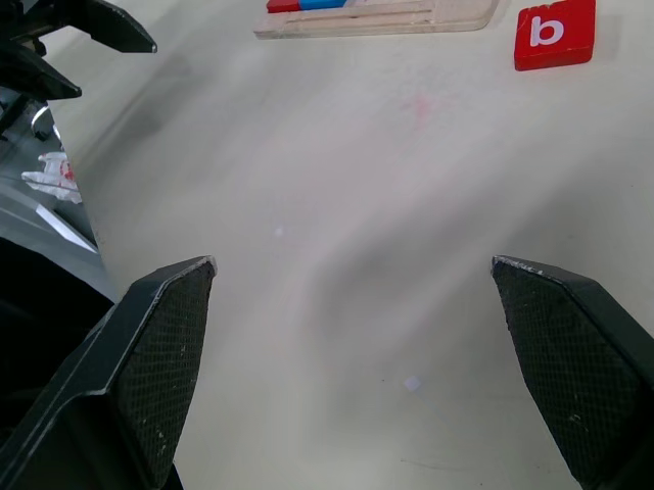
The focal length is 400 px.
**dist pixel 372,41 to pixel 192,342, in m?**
0.211 m

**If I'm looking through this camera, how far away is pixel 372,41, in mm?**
233 mm

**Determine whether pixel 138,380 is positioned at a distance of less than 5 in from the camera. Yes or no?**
yes

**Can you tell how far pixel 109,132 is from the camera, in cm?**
33.3 cm

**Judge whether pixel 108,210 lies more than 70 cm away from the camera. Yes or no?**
no

